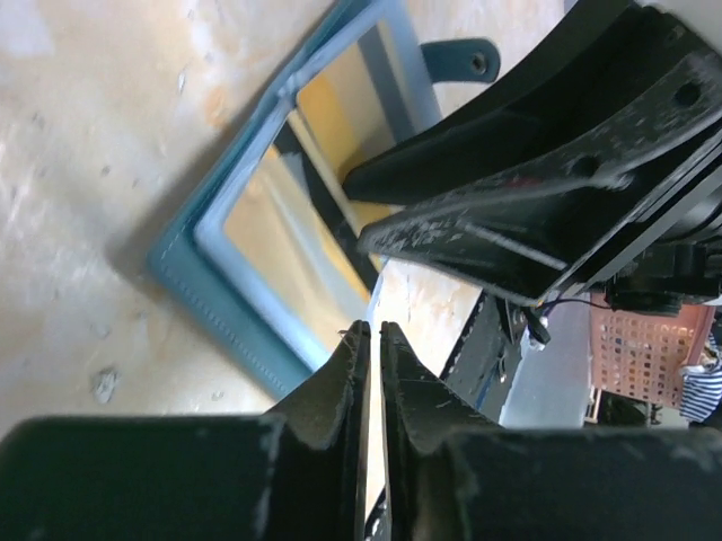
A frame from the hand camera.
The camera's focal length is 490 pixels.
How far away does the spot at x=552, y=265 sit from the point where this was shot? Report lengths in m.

0.187 m.

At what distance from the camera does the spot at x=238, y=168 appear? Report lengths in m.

About 0.147 m.

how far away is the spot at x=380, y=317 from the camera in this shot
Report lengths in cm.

Around 24.4 cm.

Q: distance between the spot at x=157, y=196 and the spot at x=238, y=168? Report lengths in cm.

The distance is about 2.5 cm.

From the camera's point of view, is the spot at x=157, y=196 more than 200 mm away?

nope

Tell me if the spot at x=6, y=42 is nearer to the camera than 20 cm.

yep

